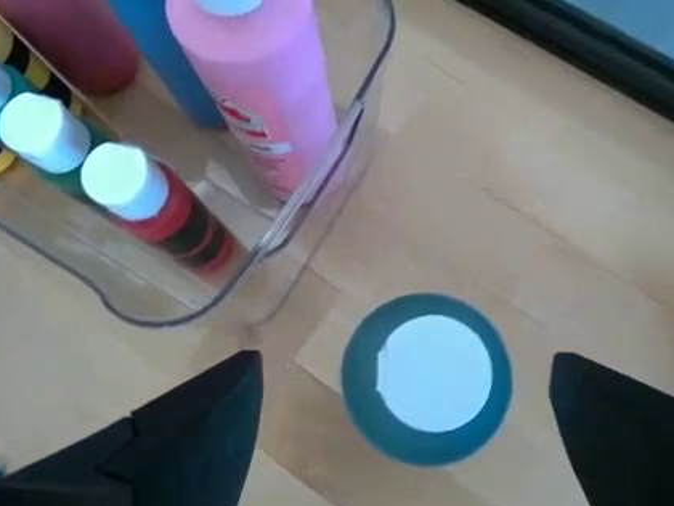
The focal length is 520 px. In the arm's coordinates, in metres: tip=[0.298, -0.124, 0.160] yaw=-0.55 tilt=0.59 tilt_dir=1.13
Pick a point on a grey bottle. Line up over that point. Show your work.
Grey bottle: pixel (426, 379)
Where the gripper would land: (412, 378)
Offset right in the image ≈ 0.004 m
Offset up in the image ≈ 0.000 m
Image right, in the arm's axes = (cos(yaw), sin(yaw)) = (cos(-0.55), sin(-0.55)) = (0.853, -0.523)
Image up, in the arm's axes = (-sin(yaw), cos(yaw)) = (0.523, 0.853)
Move = offset right × image right + offset up × image up = 0.004 × (0.853, -0.523) + 0.000 × (0.523, 0.853) = (0.003, -0.002) m
Target = tip + move = (0.298, -0.124) + (0.003, -0.002) = (0.301, -0.126) m
Distance to move = √(0.003² + (-0.002)²) = 0.004 m
Lined up before the move (within 0.02 m)? 0.004 < 0.02, so yes
